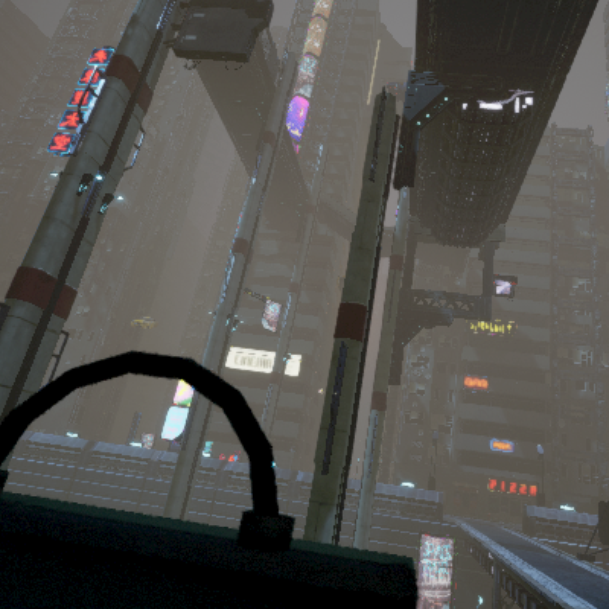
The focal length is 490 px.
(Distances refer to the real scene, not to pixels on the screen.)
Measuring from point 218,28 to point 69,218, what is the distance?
10.5 m

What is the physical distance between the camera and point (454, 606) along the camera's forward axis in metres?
35.2

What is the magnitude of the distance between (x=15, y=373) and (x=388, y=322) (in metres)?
19.4

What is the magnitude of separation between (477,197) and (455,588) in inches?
1146

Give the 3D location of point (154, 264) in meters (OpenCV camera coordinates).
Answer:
(-21.26, -6.05, 74.47)

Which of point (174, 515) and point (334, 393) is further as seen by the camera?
point (174, 515)

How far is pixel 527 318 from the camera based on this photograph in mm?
50554

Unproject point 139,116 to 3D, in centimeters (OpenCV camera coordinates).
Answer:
(-660, -772, 2064)

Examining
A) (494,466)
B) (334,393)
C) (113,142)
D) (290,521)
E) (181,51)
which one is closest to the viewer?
(290,521)

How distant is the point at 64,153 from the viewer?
19.0m

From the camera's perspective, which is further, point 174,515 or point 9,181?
point 9,181

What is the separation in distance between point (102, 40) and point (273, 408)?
229 ft

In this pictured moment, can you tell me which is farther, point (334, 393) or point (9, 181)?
point (9, 181)

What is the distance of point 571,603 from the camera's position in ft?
42.8

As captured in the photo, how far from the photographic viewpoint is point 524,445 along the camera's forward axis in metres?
46.3

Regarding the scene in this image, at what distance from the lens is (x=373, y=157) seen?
15621 mm

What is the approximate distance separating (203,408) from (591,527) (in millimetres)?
30193

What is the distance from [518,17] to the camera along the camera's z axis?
48.5ft

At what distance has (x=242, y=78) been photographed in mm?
37448

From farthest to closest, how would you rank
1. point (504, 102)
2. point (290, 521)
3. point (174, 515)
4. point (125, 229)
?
point (125, 229)
point (174, 515)
point (504, 102)
point (290, 521)

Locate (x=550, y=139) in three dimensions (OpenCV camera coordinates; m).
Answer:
(32.96, -22.12, 60.28)

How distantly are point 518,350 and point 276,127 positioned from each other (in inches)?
1319

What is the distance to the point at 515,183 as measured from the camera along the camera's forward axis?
79.9 feet
